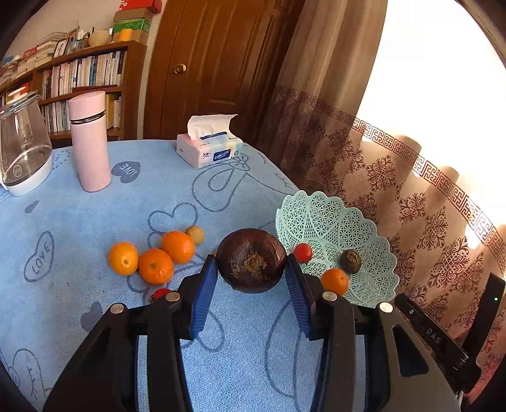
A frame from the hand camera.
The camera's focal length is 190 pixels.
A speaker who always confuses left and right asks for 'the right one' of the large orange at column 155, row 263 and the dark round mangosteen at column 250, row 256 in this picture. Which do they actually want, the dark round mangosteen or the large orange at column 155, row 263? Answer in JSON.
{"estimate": "the large orange"}

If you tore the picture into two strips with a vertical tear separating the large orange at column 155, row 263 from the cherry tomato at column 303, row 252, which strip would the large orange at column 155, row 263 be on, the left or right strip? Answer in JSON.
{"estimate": "left"}

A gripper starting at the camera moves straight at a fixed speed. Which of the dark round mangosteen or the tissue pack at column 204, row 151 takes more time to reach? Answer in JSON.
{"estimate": "the tissue pack"}

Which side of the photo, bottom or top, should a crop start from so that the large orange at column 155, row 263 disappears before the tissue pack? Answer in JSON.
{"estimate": "bottom"}

